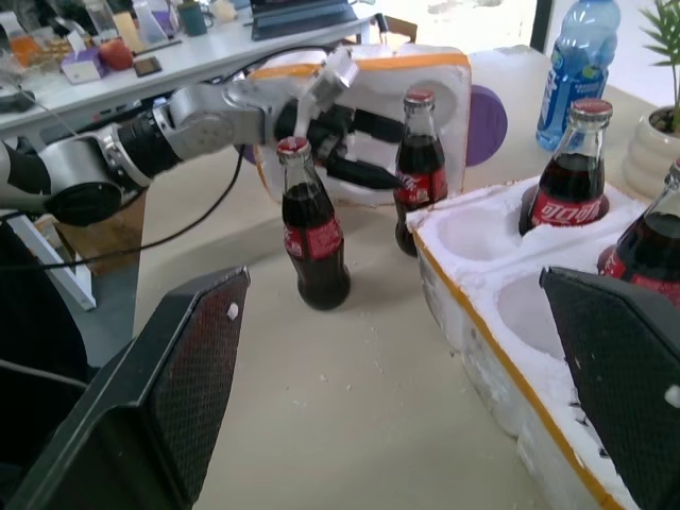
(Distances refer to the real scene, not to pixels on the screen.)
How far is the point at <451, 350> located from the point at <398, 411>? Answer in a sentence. The distance separating the point at <451, 350> and the point at <398, 411> is roughly 7.7cm.
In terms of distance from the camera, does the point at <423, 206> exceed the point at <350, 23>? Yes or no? No.
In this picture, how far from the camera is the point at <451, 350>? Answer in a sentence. The point at <451, 350> is at a depth of 38.5cm.
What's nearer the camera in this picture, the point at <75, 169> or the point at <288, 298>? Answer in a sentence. Between the point at <75, 169> and the point at <288, 298>, the one closer to the camera is the point at <75, 169>.
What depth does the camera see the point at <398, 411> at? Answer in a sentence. The point at <398, 411> lies at roughly 35.0cm from the camera.
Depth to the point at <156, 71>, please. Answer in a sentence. The point at <156, 71> is at a depth of 123.7cm.
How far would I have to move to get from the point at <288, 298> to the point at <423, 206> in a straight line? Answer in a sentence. The real-world distance between the point at <288, 298> and the point at <423, 206> is approximately 17.4cm.
